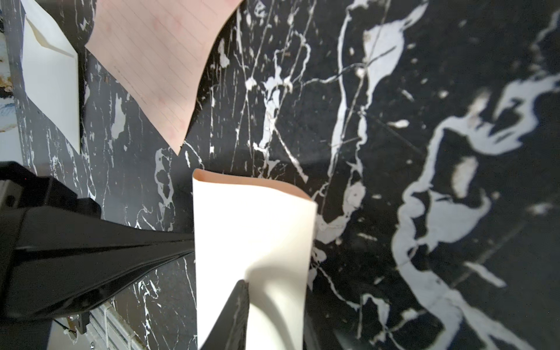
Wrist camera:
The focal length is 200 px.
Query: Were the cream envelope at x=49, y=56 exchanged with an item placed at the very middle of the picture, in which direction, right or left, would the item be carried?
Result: left
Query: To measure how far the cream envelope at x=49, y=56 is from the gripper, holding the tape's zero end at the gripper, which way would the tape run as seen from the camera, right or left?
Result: left
